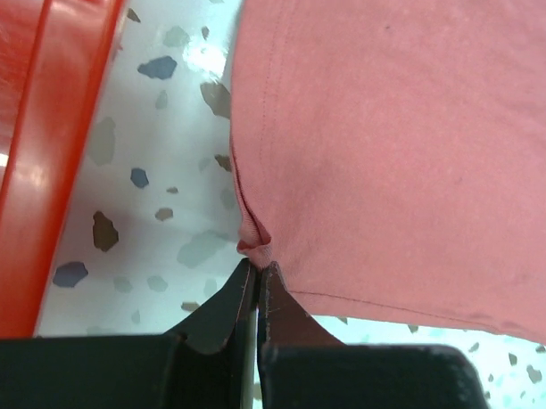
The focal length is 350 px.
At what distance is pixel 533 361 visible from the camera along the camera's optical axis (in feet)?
0.956

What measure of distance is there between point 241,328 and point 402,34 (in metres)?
0.161

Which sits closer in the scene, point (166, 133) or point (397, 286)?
point (166, 133)

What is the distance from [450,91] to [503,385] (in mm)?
261

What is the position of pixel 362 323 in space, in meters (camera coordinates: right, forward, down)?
(0.058, 0.221, 0.076)

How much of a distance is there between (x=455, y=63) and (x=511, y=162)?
73mm

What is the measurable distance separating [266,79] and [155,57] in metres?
0.048

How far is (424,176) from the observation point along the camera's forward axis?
0.633ft

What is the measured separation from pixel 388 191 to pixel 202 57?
0.379ft

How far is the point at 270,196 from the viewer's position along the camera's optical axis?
172mm

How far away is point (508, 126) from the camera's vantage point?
198 mm

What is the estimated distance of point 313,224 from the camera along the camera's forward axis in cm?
18.1

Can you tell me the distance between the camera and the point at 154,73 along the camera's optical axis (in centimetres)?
15.1

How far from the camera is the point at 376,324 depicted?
0.221 metres

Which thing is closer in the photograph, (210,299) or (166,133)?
(210,299)

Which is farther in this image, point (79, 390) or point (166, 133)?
point (166, 133)

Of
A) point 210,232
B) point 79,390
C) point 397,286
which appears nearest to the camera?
point 79,390

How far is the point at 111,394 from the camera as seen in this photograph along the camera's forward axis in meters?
0.030

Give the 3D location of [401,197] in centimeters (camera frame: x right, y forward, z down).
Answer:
(7.2, 19.2, -0.4)

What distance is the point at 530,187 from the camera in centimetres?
21.5

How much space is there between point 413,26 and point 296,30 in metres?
0.061

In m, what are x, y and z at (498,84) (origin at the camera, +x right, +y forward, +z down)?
(0.125, 0.189, -0.067)

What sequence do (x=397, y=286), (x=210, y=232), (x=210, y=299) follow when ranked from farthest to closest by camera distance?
(x=397, y=286) > (x=210, y=232) > (x=210, y=299)
